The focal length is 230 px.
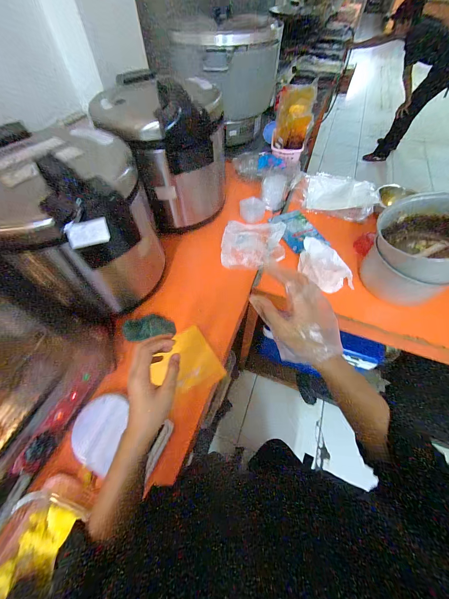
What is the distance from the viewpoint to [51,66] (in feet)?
2.41

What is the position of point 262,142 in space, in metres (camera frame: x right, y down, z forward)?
(0.201, -0.829, 1.219)

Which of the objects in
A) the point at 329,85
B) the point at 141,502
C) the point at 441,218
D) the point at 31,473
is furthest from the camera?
the point at 329,85

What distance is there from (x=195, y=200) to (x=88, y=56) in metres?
0.56

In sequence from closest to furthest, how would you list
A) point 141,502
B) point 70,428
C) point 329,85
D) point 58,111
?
point 141,502
point 70,428
point 58,111
point 329,85

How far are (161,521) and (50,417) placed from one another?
0.32 m

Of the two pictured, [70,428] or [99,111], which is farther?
[99,111]

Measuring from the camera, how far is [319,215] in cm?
91.9

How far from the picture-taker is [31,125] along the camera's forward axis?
0.76m

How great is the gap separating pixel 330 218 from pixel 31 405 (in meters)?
1.06

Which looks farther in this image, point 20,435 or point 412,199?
point 412,199

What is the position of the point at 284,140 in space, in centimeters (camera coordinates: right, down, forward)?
(27.4, -72.4, 105.1)

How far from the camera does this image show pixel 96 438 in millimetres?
498

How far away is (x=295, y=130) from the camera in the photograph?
40.49 inches

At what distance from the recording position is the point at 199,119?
585mm

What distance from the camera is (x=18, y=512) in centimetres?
41.6

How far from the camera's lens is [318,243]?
74.1 centimetres

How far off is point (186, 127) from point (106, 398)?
0.69m

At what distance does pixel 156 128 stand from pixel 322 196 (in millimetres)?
648

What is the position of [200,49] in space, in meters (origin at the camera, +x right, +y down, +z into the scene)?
(-0.086, -0.904, 0.835)

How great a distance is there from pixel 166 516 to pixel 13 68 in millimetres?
1159

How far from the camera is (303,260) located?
2.456ft

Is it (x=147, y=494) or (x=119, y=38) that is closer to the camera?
(x=147, y=494)
